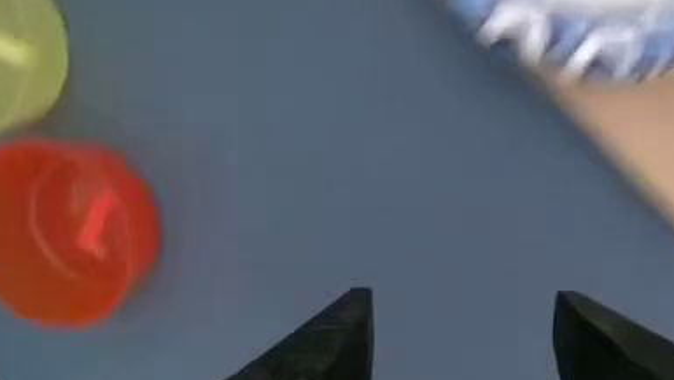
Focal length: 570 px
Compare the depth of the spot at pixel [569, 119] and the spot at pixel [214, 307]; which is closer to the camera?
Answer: spot at pixel [569, 119]
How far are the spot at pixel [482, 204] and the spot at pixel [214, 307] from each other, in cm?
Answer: 20.0
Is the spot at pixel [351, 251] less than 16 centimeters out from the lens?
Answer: no
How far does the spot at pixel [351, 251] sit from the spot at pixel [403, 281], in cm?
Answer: 3.9
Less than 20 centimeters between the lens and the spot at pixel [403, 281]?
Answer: no
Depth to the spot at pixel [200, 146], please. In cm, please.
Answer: 38.1
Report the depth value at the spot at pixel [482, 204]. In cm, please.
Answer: 34.1
